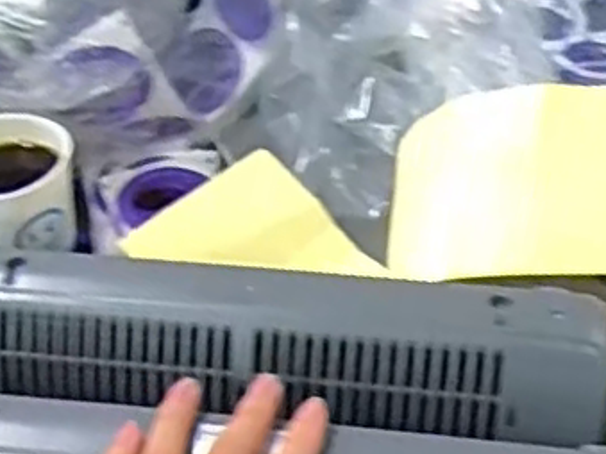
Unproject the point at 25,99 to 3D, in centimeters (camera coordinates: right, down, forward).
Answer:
(-15.1, -6.8, 56.5)

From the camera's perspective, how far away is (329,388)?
1.457ft

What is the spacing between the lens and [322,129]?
616mm

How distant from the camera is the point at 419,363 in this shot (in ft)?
1.45

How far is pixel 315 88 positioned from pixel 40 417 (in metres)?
0.28

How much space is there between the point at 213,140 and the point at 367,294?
0.828ft

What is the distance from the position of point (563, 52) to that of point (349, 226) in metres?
0.23

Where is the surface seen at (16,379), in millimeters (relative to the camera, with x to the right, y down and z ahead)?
(-132, 70, 465)

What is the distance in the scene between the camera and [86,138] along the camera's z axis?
624 millimetres

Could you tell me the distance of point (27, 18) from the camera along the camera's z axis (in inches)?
21.75

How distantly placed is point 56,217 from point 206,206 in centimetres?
8.2

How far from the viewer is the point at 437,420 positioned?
44.2cm

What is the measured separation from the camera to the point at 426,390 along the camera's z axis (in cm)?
44.1

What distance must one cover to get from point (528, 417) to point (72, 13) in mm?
325

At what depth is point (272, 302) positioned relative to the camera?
1.484 ft

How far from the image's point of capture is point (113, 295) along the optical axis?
46.4 cm

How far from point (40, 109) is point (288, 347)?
0.22 m

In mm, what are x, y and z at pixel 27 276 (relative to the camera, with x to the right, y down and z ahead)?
(-126, 23, 466)
